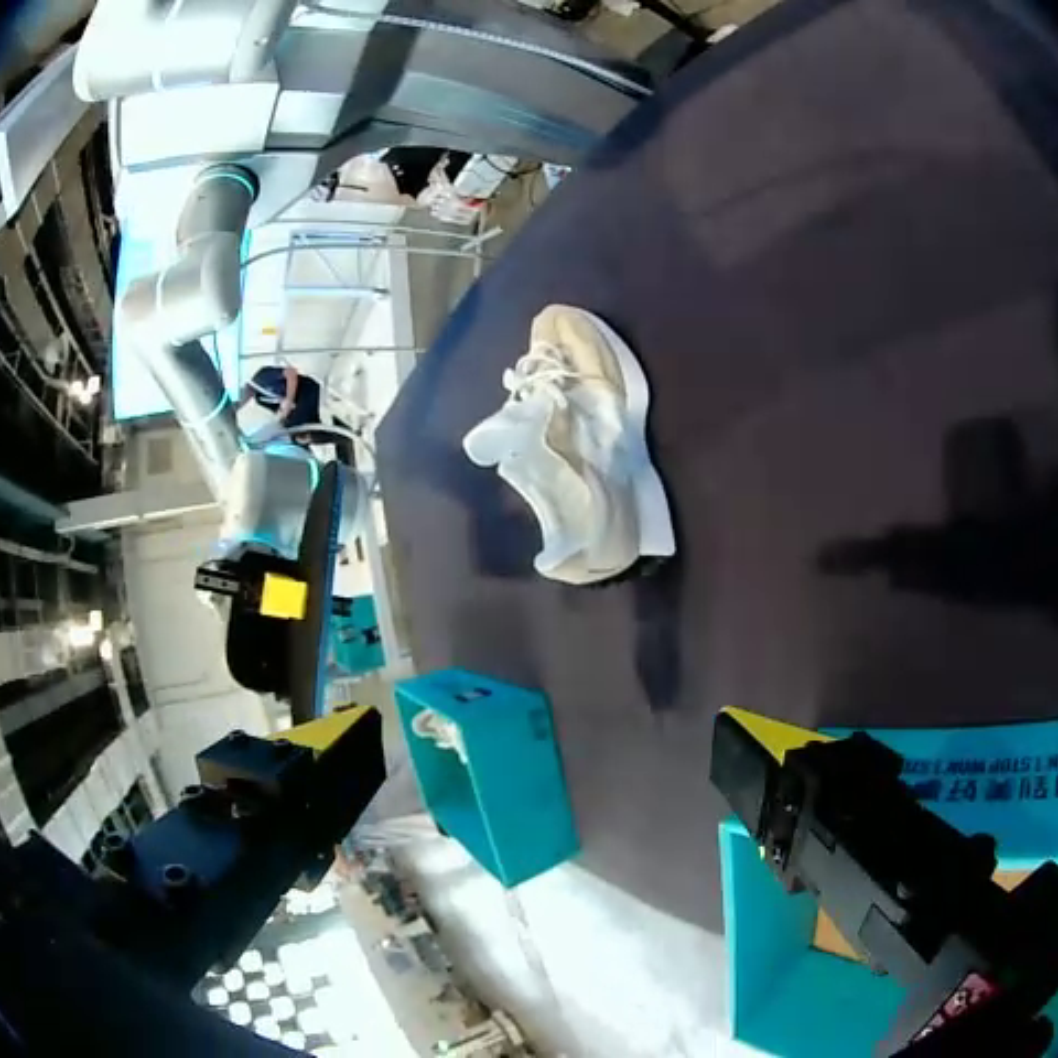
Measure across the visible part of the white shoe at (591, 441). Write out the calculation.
True span ~ 14.4 cm
Opposite edges: (513, 488), (646, 409)
Apparent span = sqrt((646 - 513)**2 + (488 - 409)**2) = 155 px
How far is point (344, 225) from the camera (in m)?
2.59
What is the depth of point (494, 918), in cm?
361.4
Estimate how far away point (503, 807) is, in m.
0.58
